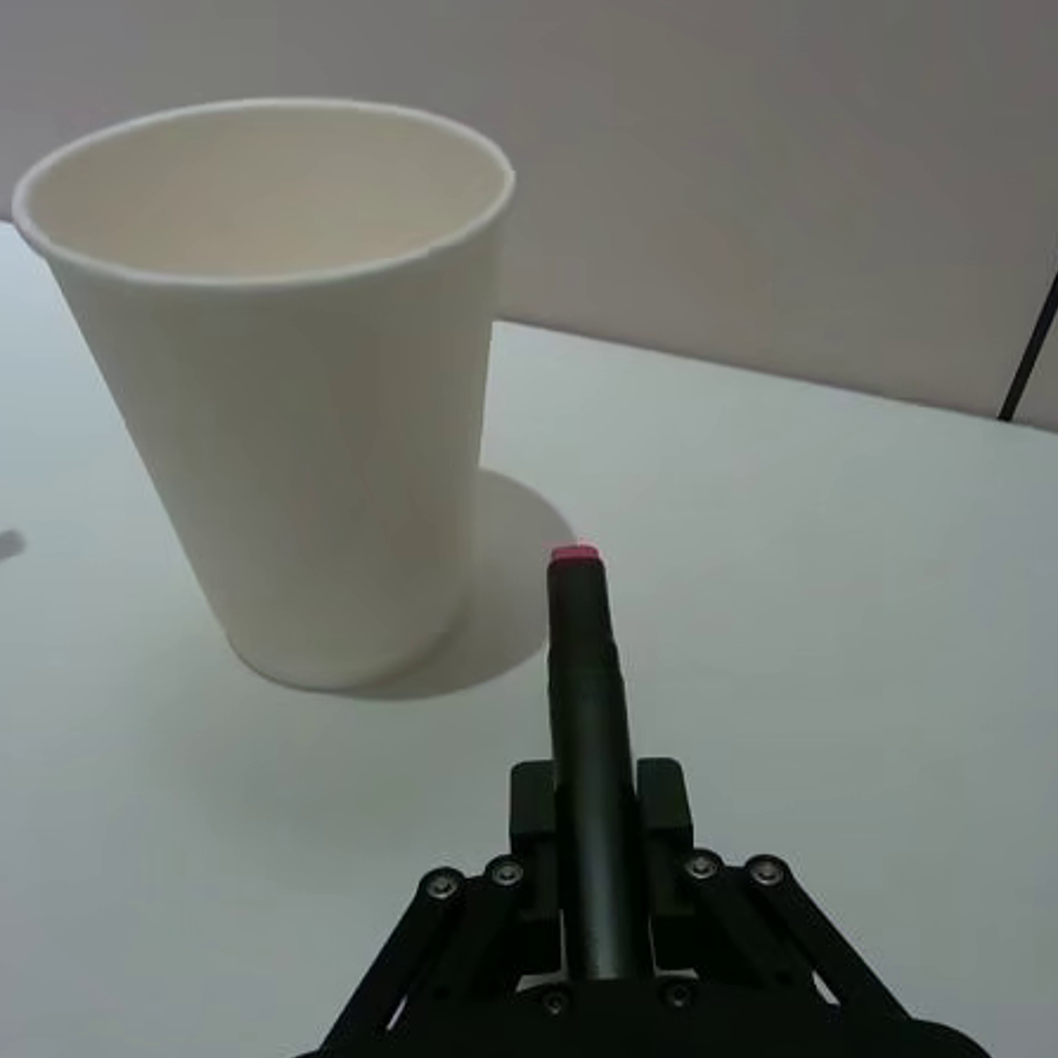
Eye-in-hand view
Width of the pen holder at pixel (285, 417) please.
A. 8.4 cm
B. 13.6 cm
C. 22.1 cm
A
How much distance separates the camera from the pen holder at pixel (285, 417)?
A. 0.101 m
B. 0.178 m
B
